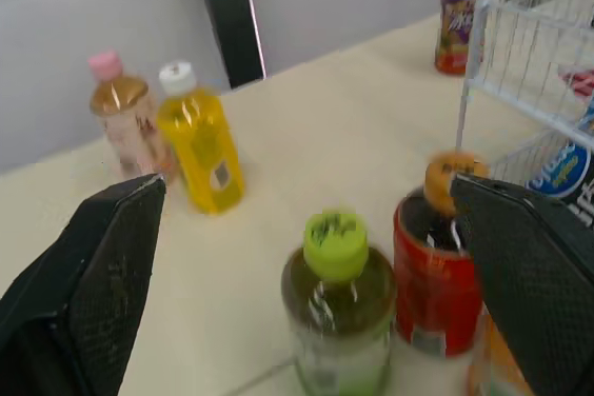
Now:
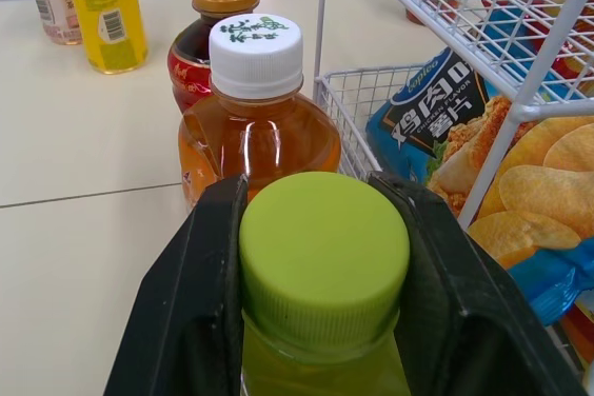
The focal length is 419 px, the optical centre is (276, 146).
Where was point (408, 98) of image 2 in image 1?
[550, 192]
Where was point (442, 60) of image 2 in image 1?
[583, 158]
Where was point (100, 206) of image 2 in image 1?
hidden
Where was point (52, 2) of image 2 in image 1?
[140, 161]
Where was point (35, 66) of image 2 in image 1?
hidden
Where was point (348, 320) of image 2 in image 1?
out of view
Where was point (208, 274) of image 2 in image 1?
on the gripper
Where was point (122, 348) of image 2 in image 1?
on the gripper
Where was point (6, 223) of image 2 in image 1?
out of view
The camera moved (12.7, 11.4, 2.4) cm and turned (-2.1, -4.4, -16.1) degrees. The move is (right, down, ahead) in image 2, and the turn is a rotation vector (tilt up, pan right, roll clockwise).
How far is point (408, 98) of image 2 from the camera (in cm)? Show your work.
In image 1: (550, 192)
Lens distortion: small
With the camera's turn undone = (550, 192) rotated by (2.1, 4.4, 16.1) degrees = (573, 261)
Shift in x = 573 - 408 = 165 px
Pixels from centre = 573 - 276 = 297 px
Depth = (focal length * move right - pixels from centre * move ahead) / shift = (419 * 12.7 - 297 * 2.4) / 165 = (5321.3 - 712.8) / 165 = 4608.5 / 165 = 27.9 cm
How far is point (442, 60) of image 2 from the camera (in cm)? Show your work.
In image 1: (583, 158)
Lens distortion: small
With the camera's turn undone = (583, 158) rotated by (2.1, 4.4, 16.1) degrees = (619, 237)
Shift in x = 619 - 442 = 177 px
Pixels from centre = 619 - 276 = 343 px
Depth = (focal length * move right - pixels from centre * move ahead) / shift = (419 * 12.7 - 343 * 2.4) / 177 = (5321.3 - 823.2) / 177 = 4498.1 / 177 = 25.4 cm
